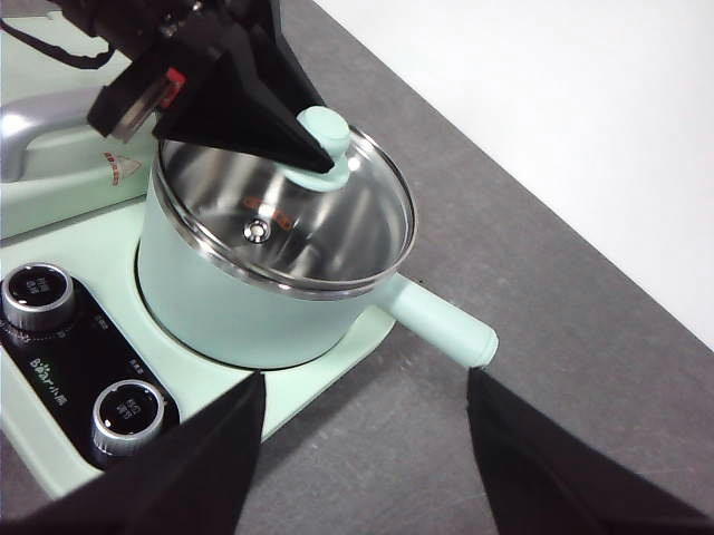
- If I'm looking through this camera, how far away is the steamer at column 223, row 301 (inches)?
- approx. 10.4in
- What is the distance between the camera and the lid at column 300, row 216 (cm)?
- approx. 33.6cm
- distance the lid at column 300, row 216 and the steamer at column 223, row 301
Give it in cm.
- approx. 9.3cm
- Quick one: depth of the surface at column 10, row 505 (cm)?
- approx. 26.8cm
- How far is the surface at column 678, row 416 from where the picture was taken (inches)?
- approx. 21.4in
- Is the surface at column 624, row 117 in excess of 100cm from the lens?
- no
